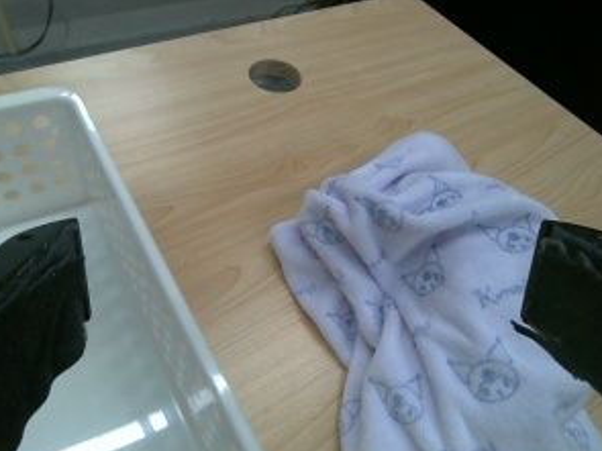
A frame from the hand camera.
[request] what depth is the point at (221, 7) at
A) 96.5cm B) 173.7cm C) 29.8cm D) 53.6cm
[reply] B
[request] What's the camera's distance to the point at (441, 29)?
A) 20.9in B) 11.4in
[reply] A
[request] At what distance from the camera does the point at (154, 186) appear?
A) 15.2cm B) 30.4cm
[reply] B
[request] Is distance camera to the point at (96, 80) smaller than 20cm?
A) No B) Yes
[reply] A
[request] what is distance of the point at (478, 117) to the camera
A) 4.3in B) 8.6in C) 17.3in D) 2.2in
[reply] C
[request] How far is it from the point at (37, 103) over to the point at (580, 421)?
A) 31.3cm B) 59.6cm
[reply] A
